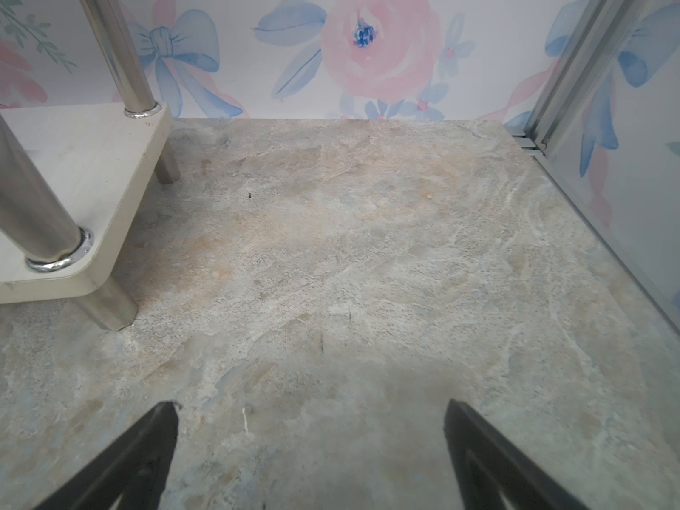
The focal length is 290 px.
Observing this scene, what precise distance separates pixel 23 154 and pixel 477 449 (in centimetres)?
19.4

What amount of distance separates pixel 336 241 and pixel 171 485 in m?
0.182

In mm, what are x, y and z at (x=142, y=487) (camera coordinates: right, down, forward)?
(-54, 60, 73)

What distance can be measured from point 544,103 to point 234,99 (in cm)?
41.7

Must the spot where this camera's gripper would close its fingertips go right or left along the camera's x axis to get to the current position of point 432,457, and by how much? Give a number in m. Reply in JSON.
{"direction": "right", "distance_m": 0.058}

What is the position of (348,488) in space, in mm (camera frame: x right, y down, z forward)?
(3, 108, 142)

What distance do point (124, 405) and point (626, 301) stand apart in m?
0.344

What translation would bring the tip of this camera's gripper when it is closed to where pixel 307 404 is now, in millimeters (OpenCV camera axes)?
(-9, 30, 70)

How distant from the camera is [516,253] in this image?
25.4cm

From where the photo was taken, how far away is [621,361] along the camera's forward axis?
200 millimetres

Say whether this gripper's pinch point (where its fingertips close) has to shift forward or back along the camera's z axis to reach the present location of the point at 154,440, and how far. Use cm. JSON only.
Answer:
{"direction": "back", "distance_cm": 1.8}

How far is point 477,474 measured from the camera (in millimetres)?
84

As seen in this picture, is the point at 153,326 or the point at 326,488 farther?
the point at 153,326

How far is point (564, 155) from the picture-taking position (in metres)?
0.404

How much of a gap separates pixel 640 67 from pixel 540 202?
17.2cm

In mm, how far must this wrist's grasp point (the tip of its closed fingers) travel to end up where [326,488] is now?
75

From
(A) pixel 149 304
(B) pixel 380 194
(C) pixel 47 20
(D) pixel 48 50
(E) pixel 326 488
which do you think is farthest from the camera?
(D) pixel 48 50

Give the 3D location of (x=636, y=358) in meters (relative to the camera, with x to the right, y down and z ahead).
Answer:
(0.186, 0.062, 0.202)

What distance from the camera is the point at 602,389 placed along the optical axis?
0.613 ft

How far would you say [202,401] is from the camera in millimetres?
159

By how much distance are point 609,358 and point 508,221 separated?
12.1 centimetres

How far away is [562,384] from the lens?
18.6 centimetres

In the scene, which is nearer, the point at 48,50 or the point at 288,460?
the point at 288,460

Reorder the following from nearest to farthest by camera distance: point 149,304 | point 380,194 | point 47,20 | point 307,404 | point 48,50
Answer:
point 307,404, point 149,304, point 380,194, point 47,20, point 48,50

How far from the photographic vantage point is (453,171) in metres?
0.326

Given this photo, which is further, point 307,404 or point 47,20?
point 47,20

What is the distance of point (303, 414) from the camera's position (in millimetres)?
160
